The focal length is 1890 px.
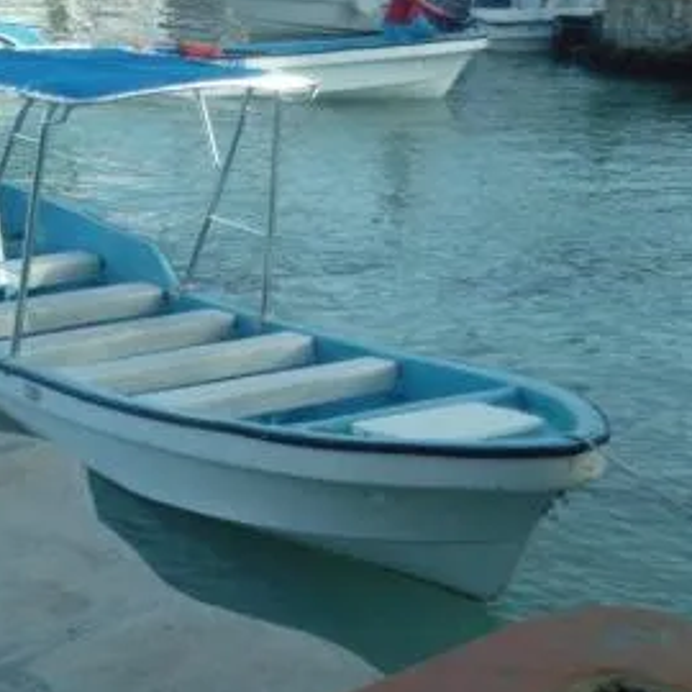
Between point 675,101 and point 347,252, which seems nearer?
point 347,252

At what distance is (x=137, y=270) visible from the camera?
40.7ft

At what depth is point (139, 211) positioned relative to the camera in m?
18.3

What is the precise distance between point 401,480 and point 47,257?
4605 mm

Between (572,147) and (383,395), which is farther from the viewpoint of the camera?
(572,147)

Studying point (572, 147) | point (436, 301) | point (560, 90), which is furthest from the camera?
point (560, 90)

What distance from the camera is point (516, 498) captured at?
29.0 feet

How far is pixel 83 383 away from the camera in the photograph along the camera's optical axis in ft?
33.2

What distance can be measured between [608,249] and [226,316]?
7.03 meters

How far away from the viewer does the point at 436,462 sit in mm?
8764

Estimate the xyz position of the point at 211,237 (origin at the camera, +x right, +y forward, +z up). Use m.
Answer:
(-1.24, 17.40, 1.01)

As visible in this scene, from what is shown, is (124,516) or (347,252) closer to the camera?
(124,516)

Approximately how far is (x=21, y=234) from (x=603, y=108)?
14309 mm

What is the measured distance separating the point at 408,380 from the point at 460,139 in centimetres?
1337

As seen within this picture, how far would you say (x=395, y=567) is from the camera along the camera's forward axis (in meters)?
9.57

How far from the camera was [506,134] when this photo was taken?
945 inches

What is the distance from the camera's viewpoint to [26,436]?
990 centimetres

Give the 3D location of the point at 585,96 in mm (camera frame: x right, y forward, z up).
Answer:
(3449, 27288, 3604)

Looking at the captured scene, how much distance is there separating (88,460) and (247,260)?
6246mm

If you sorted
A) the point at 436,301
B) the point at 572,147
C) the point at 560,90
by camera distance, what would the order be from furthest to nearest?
the point at 560,90 → the point at 572,147 → the point at 436,301

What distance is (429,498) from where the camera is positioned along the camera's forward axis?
895cm

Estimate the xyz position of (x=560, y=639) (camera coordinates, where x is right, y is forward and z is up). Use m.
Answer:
(0.64, 5.70, -0.88)

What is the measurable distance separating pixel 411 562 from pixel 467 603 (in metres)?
0.36
